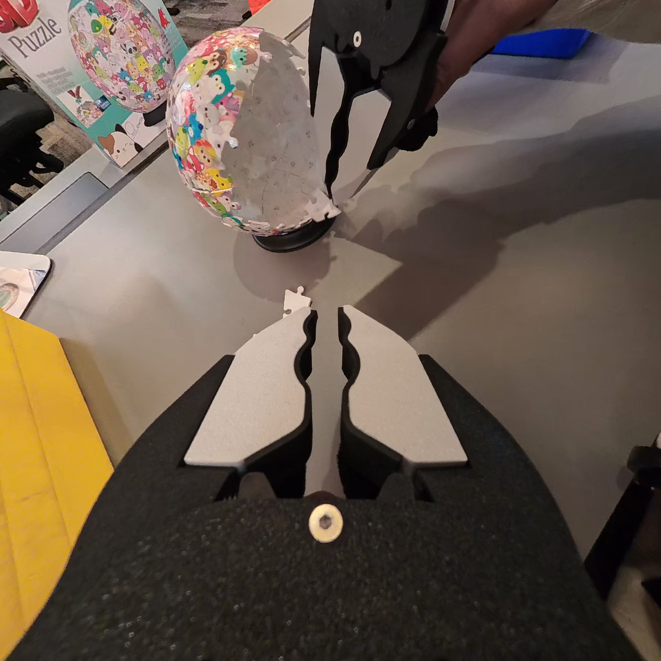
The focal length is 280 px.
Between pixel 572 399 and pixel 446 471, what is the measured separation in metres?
0.15

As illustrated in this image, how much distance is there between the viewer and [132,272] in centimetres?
30.9

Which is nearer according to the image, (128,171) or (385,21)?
(385,21)

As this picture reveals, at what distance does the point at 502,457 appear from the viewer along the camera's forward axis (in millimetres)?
64

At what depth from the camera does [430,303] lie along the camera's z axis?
20.5cm

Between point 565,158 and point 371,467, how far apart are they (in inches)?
11.66

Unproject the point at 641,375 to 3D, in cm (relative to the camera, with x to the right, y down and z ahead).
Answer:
(17.5, 2.5, 15.6)

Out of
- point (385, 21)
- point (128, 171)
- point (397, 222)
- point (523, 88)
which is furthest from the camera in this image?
point (128, 171)

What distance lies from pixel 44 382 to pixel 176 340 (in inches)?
3.92

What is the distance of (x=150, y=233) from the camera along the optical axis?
1.082ft

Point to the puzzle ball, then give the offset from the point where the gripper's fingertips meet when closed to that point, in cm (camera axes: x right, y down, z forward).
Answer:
[247,136], offset (-5.0, -10.9, 2.6)

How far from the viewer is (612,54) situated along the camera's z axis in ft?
0.85

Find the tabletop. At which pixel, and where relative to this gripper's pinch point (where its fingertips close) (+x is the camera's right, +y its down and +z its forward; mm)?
(501, 322), offset (116, 4, 44)

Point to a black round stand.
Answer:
(293,238)

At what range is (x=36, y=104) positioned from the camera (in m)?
1.09

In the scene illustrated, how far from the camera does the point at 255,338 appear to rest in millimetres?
103

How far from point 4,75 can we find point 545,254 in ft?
17.25

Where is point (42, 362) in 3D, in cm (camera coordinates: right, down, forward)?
(-25.0, 2.7, 24.1)

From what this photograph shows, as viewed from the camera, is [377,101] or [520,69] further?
[520,69]

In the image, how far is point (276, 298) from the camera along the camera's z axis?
0.24 m
